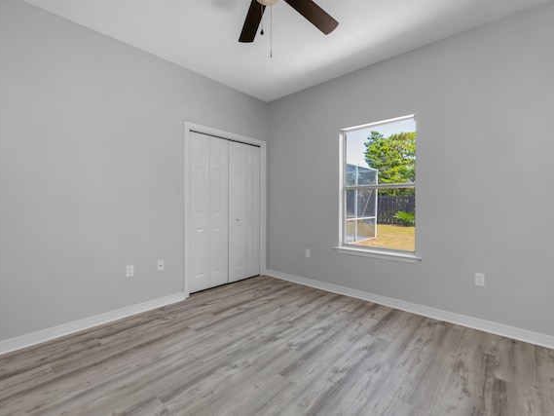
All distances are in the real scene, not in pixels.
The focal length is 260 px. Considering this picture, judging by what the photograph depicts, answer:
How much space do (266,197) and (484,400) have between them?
339cm

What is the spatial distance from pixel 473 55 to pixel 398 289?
2.45m

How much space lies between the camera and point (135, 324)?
2.58m

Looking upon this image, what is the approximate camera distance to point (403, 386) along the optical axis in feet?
5.32

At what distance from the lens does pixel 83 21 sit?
97.0 inches

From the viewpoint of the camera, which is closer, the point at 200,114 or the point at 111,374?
the point at 111,374

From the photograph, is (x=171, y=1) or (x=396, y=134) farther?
(x=396, y=134)

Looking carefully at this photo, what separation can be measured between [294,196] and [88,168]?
246 cm

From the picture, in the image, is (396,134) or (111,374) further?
(396,134)

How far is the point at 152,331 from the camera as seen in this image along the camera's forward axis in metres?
2.44

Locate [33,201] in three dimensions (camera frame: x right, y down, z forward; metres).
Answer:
(-2.02, -0.06, 2.27)

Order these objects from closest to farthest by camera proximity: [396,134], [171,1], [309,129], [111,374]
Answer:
1. [111,374]
2. [171,1]
3. [396,134]
4. [309,129]

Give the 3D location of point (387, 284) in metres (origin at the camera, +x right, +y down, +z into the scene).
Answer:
(1.28, 0.88, 2.90)

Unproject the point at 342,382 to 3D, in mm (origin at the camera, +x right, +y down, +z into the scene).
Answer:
(434, 1145, 1681)

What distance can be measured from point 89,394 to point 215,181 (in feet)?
8.22

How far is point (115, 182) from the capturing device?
2708 millimetres

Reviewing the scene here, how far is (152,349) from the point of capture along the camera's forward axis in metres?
2.14

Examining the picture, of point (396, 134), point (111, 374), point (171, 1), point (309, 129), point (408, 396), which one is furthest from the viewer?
point (309, 129)

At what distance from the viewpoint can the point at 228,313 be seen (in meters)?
2.79

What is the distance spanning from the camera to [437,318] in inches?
100

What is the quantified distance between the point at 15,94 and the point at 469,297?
4314mm

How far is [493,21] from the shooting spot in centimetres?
224

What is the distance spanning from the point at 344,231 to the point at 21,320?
3277mm
